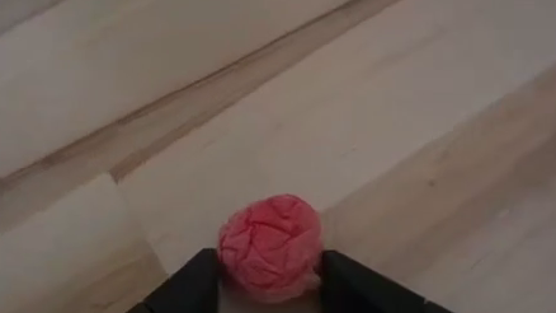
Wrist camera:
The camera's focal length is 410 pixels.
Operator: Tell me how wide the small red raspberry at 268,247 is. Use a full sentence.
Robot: In reality, the small red raspberry at 268,247 is 1.0 in wide.
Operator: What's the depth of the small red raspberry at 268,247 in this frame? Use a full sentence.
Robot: Looking through the camera, the small red raspberry at 268,247 is about 4.0 in away.
